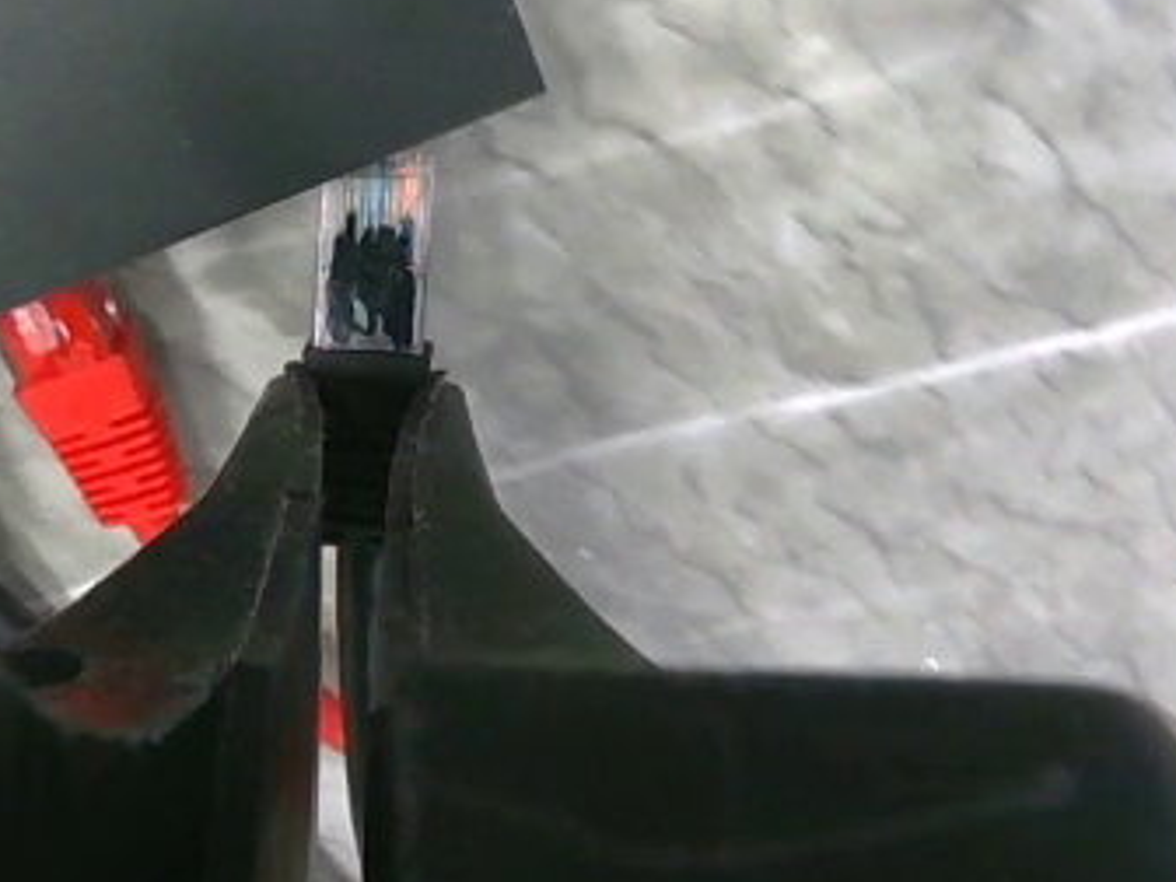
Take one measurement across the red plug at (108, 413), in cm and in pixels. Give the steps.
Actual span: about 1.3 cm
Endpoints: (45, 437), (160, 394)
Span in the image = sqrt((160 - 45)^2 + (437 - 394)^2) = 123 px
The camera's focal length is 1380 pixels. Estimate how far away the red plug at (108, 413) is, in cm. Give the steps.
Depth = focal length * actual span / span in the image = 1380 * 1.3 / 123 = 14.6 cm
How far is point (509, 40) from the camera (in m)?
0.130
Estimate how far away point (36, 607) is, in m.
0.178
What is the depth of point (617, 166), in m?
0.161
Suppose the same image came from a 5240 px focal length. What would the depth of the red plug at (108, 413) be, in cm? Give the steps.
Depth = focal length * actual span / span in the image = 5240 * 1.3 / 123 = 55.4 cm
